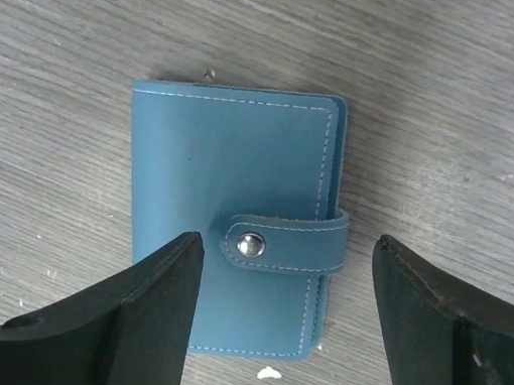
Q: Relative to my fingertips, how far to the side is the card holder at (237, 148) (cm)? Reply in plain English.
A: With respect to the gripper tips, the lateral displacement of the card holder is 1.6 cm left.
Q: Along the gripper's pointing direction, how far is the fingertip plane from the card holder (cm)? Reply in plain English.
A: The fingertips would draw level with the card holder after a forward move of 2.7 cm.
